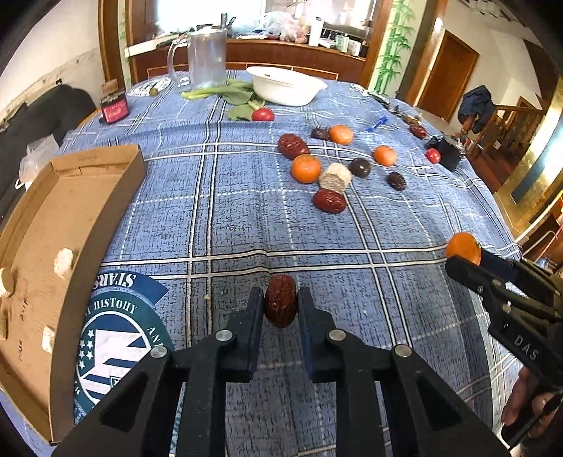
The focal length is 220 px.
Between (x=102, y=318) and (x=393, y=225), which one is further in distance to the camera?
(x=393, y=225)

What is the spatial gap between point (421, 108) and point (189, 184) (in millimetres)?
5083

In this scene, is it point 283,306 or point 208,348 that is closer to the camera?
point 208,348

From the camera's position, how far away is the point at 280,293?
114mm

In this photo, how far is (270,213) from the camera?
19.8cm

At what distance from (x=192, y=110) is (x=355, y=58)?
2.584 feet

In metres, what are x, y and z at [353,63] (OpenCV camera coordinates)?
(0.314, -0.745, 0.667)

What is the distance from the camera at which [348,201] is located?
221 mm

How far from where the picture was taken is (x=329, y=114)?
348 mm

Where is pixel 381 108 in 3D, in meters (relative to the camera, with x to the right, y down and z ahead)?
(0.244, -0.310, 0.412)

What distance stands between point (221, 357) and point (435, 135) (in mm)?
594

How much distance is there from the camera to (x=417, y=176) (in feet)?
0.89

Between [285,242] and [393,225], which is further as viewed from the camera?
[393,225]

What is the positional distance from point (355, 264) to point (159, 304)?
16.3 centimetres

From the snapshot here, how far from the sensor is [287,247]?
179 mm

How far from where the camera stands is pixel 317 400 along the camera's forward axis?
4.43 inches

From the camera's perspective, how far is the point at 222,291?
15.1cm

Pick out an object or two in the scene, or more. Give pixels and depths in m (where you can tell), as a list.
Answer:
- wrinkled red date [280, 305]: 0.110 m
- shallow cardboard tray [52, 225]
